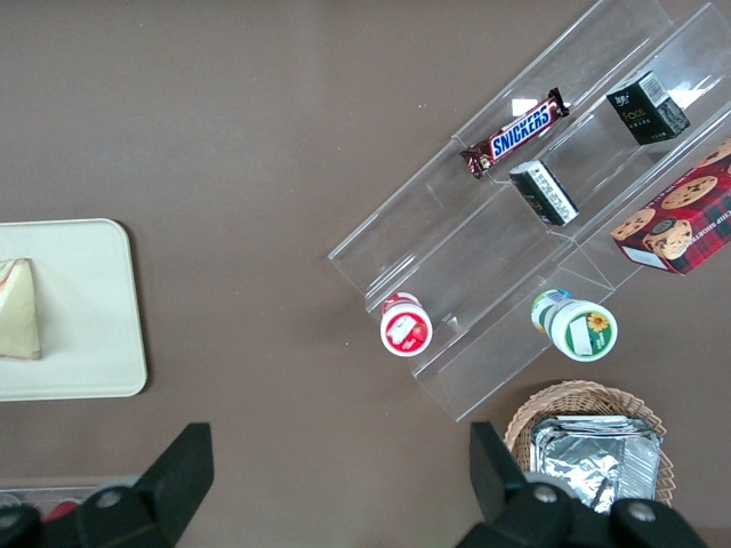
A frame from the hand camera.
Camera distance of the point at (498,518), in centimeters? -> Approx. 9.4 cm
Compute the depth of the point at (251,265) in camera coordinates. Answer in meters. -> Approx. 0.630 m
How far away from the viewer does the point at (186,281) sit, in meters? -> Approx. 0.635 m
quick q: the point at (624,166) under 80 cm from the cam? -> Yes
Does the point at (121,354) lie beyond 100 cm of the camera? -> No
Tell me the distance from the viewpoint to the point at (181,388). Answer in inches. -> Approx. 26.0 in
